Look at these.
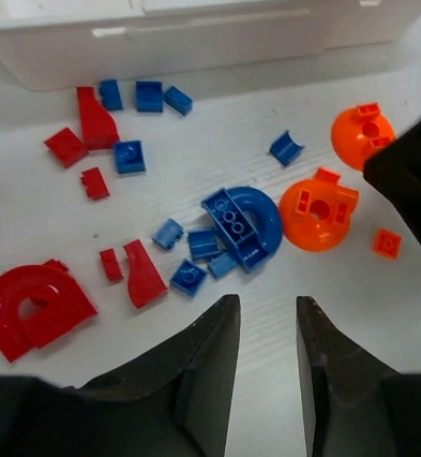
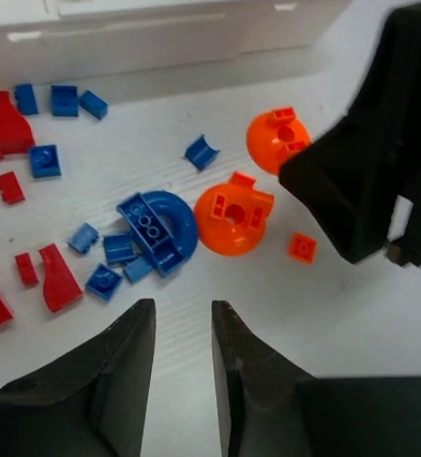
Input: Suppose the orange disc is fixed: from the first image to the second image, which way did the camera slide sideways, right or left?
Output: right
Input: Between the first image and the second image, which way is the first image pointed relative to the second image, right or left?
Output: left
